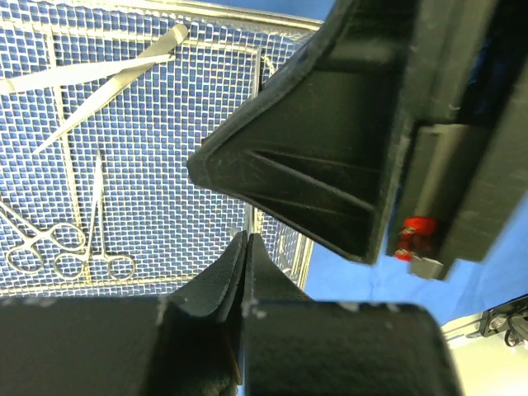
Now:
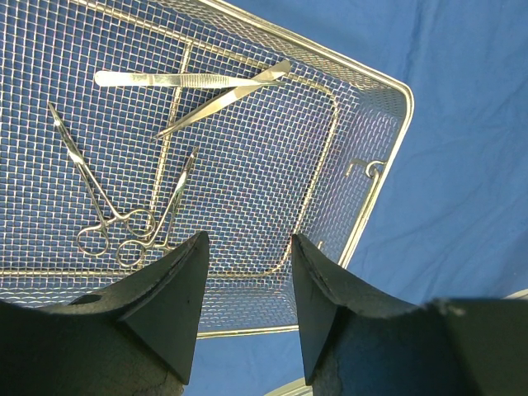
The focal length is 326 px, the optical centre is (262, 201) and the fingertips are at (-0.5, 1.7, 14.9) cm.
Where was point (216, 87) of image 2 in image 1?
[99, 78]
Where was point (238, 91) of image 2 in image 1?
[120, 77]
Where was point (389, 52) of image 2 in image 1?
out of view
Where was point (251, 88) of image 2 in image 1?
[136, 70]
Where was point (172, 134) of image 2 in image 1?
[67, 140]
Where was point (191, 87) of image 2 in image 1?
[68, 83]
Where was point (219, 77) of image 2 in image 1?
[91, 65]
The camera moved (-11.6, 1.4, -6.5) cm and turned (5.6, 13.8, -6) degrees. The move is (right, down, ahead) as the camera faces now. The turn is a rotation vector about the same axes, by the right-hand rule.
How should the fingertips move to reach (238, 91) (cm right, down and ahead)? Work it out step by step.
In image 1: (120, 77)
Lens distortion: small
Corrected for the turn = (120, 77) rotated by (-5.6, -13.8, 6) degrees = (36, 78)
Shift in x = 36 - 238 = -202 px
Pixels from centre = 36 - 262 = -226 px
Depth = (focal length * move right - pixels from centre * move ahead) / shift = (326 * (-11.6) - (-226) * (-6.5)) / (-202) = (-3781.6 - 1469) / (-202) = -5250.6 / (-202) = 26.0 cm
Right of the camera = (x - centre x) * depth / focal length = (238 - 262) * 26.0 / 326 = -1.9 cm
Down from the camera = (y - centre y) * depth / focal length = (91 - 201) * 26.0 / 326 = -8.8 cm
Offset = (right, down, depth) - fingertips = (-1.9, -8.8, 26.0) - (-0.5, 1.7, 14.9) = (-1.4, -10.5, 11.1) cm
Between the fingers? no
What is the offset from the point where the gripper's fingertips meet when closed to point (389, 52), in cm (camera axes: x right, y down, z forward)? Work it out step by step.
In image 1: out of view, so can't triangulate
Depth ~ 31.3 cm
Right of the camera ~ 12.4 cm
Down from the camera ~ -14.5 cm
Offset = (right, down, depth) - fingertips = (12.4, -14.5, 31.3) - (-0.5, 1.7, 14.9) = (12.9, -16.2, 16.4) cm
Between the fingers? no
